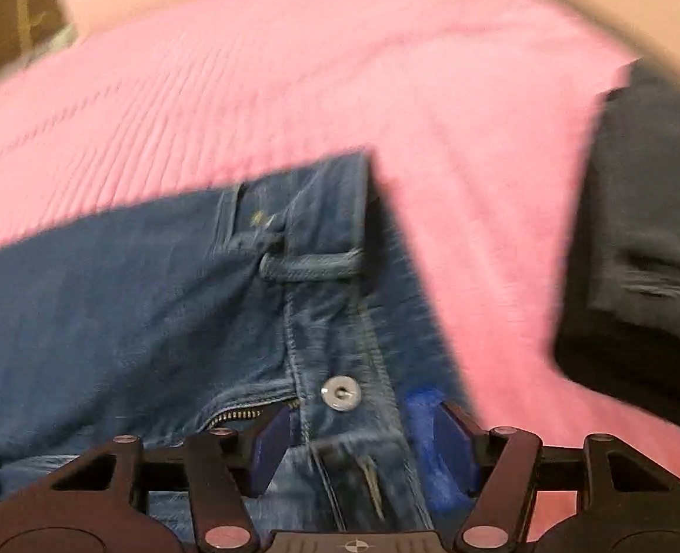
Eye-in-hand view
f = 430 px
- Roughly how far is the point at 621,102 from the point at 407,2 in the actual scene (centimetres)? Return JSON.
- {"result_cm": 49.3}
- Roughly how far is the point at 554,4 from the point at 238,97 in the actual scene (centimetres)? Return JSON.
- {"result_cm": 55.8}
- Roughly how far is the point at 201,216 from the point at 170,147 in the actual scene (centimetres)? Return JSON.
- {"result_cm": 13.4}
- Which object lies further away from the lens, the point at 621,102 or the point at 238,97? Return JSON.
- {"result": "point at 238,97"}
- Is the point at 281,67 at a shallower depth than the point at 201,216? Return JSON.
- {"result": false}
